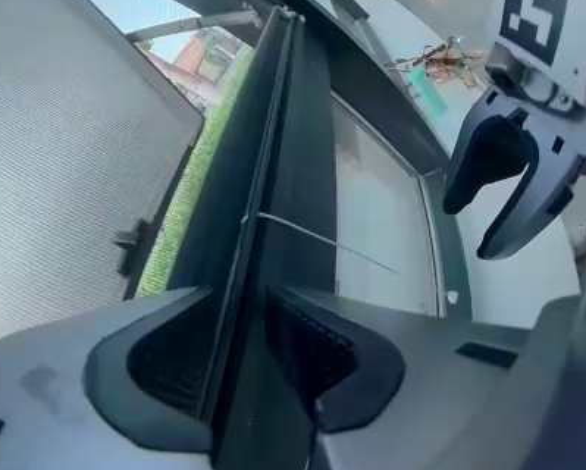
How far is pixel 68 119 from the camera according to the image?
23.8cm

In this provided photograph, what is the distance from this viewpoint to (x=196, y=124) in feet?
1.65

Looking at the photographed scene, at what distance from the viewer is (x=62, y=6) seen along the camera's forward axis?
140mm

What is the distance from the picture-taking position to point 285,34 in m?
0.21

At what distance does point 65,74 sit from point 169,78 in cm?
25.2

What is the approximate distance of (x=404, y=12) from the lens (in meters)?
1.11

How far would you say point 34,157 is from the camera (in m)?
0.20

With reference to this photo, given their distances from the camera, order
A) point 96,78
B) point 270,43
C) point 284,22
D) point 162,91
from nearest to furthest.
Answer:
point 270,43 < point 284,22 < point 96,78 < point 162,91

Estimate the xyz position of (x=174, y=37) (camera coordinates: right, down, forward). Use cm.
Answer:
(-23.9, -41.6, 30.4)

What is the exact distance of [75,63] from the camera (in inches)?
8.59

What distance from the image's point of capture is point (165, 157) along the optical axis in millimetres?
439

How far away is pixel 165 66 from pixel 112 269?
48.7 centimetres

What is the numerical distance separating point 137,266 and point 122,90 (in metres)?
0.40

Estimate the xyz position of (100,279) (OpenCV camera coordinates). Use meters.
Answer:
(-0.342, 0.104, 0.321)

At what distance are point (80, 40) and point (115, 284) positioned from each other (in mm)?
533

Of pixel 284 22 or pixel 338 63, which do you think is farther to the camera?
pixel 338 63

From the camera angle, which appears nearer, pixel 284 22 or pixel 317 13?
pixel 284 22
